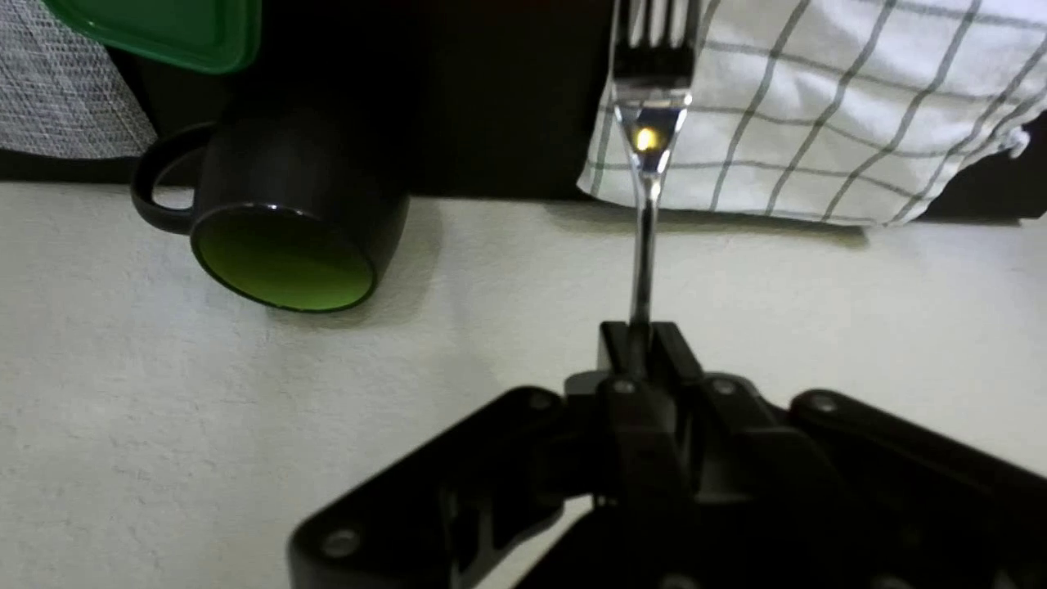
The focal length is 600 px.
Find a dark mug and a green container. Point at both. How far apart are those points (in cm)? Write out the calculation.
Dark mug: at (292, 218), depth ≈ 26.6 cm
Green container: at (198, 35), depth ≈ 27.4 cm
Offset across the image ≈ 9.6 cm
Depth offset = 27.4 − 26.6 = 0.8 cm
Distance = √(offset across the image² + depth offset²) = √(9.6² + 0.8²) = 9.6 cm
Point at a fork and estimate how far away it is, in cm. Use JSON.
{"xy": [656, 96], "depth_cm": 15.8}
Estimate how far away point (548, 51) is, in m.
0.318
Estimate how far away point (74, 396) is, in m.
0.327
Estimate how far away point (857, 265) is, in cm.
40.9
